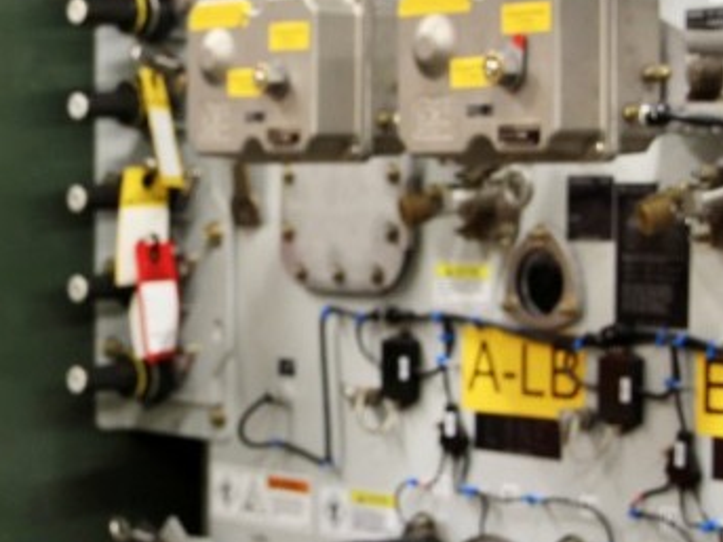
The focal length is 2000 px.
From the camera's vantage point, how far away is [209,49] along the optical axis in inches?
105

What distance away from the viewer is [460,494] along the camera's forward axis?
111 inches

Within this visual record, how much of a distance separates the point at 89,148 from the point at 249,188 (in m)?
0.30

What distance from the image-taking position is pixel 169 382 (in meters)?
3.15

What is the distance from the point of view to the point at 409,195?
279cm

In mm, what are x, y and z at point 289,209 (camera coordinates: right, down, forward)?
(-106, -91, 2979)

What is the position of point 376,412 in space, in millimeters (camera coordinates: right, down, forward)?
(20, 203, 2908)

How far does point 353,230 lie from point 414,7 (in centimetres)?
47

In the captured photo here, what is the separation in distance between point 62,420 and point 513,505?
79 centimetres

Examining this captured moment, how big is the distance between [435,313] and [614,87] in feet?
1.81

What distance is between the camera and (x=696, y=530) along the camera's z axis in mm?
2578

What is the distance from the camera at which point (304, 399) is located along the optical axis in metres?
3.01

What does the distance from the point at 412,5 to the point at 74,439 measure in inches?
41.1

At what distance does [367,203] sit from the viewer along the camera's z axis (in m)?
2.87

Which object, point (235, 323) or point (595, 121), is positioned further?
point (235, 323)

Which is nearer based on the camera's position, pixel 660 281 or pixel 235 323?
pixel 660 281

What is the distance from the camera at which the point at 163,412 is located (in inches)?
125

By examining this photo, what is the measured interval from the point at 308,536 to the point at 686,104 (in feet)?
3.12

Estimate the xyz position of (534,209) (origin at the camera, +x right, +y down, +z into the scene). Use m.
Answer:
(0.23, -0.08, 2.72)

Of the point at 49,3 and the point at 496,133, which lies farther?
the point at 49,3

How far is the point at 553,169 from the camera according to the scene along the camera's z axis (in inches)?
106
